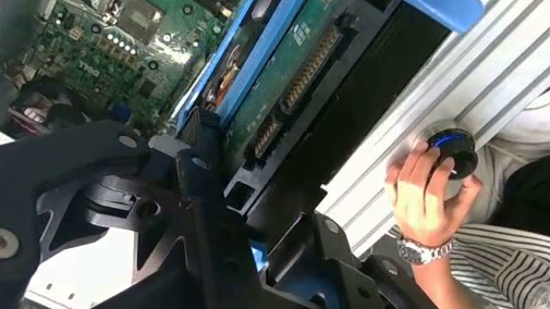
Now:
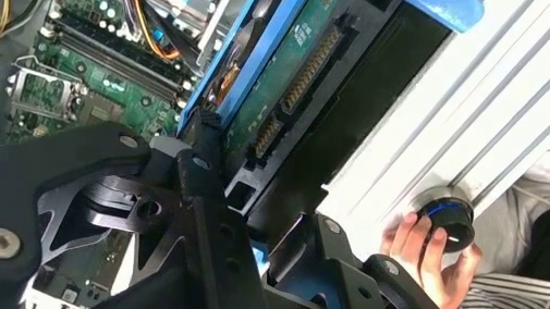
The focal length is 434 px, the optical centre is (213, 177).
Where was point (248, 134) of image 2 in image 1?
moved
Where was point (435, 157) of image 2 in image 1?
[446, 90]
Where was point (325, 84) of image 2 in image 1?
moved
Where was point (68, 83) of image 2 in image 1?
out of view
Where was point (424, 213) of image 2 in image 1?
[432, 142]
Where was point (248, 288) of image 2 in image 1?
on the gripper
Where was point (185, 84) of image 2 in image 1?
out of view
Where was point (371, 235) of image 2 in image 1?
[379, 165]
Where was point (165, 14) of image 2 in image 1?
out of view
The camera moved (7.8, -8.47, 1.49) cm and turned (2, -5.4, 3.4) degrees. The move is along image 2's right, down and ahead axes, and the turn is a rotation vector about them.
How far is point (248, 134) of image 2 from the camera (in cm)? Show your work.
Same point in image 1: it moved, so can't triangulate
Estimated depth ≈ 13.5 cm
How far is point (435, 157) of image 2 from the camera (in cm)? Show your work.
Same point in image 1: (446, 90)
Lens distortion: small
Without the rotation = (446, 90) rotated by (-2, 5.4, -3.4) degrees = (494, 86)
Parallax in y = 86 - 157 = -71 px
Pixels from centre = 86 - 177 = -91 px
Depth = (focal length * move down - pixels from centre * move ahead) / parallax = (434 * (-8.47) - (-91) * 1.49) / (-71) = (-3675.98 - (-135.59)) / (-71) = -3540.39 / (-71) = 49.9 cm
